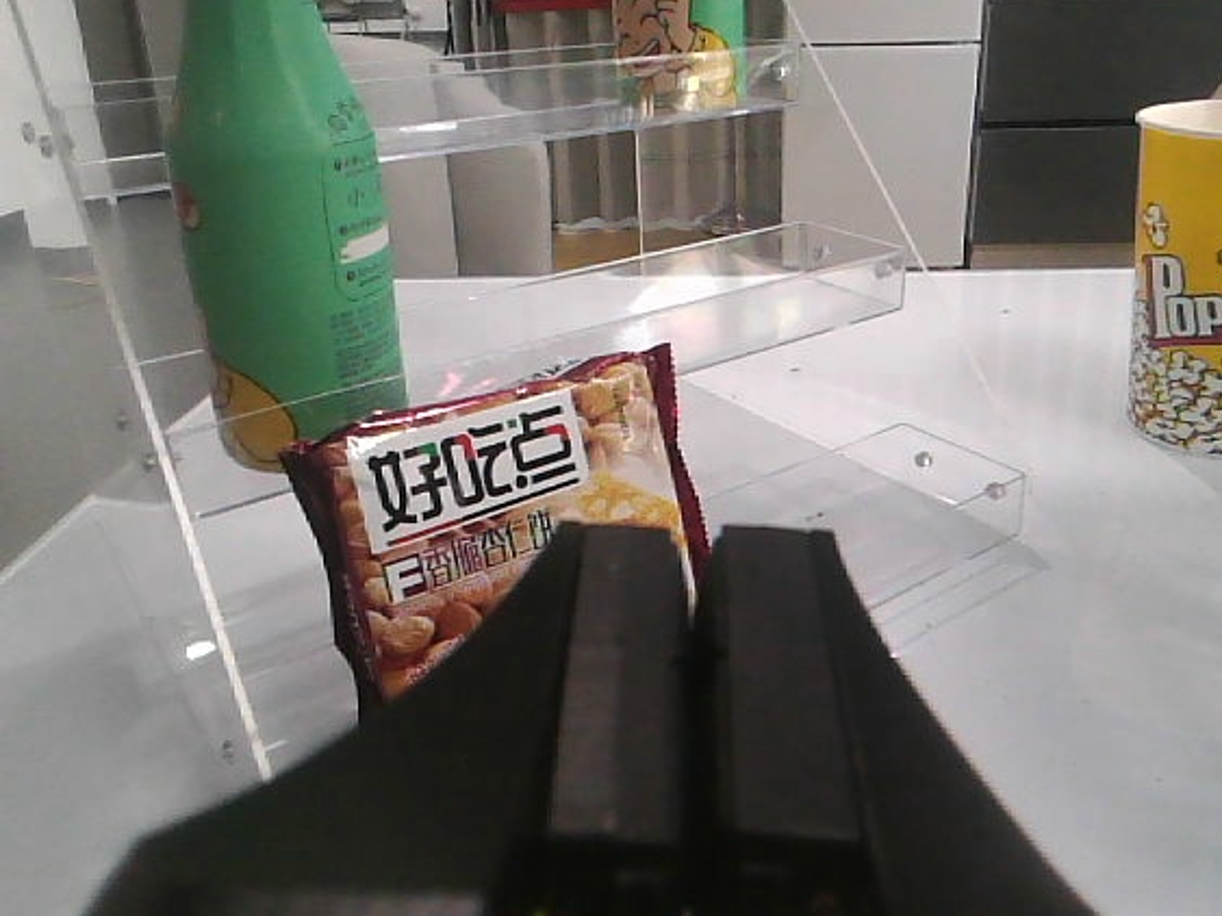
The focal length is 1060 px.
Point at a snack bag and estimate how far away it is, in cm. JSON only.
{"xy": [495, 519], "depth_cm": 35.3}
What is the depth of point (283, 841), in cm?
6.3
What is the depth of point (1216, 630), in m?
0.439
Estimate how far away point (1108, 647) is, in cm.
43.0
